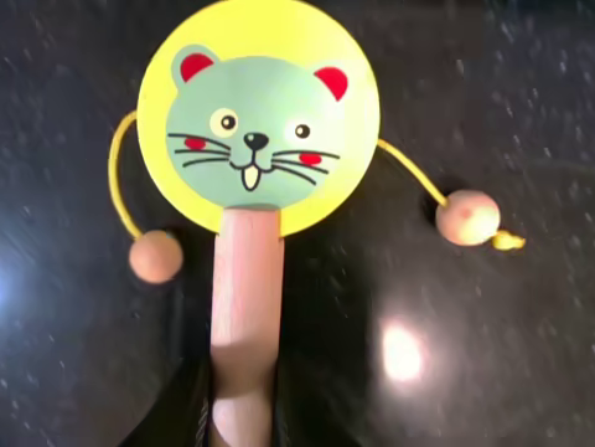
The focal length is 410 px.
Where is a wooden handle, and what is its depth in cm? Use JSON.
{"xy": [246, 309], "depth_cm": 7.6}
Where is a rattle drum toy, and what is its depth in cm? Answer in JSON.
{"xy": [255, 118], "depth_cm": 7.3}
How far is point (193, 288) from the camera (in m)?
0.097
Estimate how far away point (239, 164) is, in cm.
7.5
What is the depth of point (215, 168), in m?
0.076
